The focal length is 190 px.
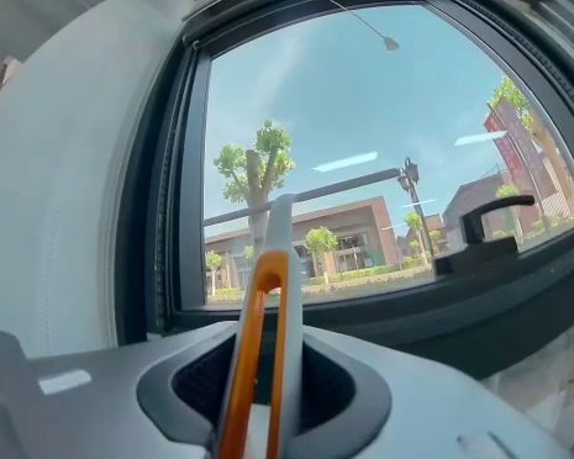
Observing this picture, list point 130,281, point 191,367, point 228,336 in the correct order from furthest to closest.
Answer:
point 130,281
point 228,336
point 191,367

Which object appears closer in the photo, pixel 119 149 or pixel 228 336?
pixel 228 336

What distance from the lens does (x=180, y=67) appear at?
14.19 inches

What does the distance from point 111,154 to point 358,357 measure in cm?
40.5

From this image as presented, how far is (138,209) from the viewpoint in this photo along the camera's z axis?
243mm

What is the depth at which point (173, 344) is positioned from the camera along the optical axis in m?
0.062

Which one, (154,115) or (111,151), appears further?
(154,115)

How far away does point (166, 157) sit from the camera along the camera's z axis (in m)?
0.274

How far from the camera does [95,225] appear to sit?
0.195 meters

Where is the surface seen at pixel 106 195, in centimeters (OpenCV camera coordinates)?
(-28.1, -5.5, 21.7)

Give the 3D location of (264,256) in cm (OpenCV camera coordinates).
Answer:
(-1.3, 1.5, 10.5)

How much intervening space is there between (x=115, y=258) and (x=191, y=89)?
413 millimetres

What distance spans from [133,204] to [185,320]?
195 millimetres

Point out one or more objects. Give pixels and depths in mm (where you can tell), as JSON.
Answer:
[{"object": "orange grip", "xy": [249, 389], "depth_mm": 72}, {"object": "blade", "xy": [284, 228]}]

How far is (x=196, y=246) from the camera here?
0.957 feet

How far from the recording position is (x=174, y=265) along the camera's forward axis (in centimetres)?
24.6

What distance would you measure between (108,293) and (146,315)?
0.065 metres

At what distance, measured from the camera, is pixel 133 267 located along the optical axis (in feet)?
0.709
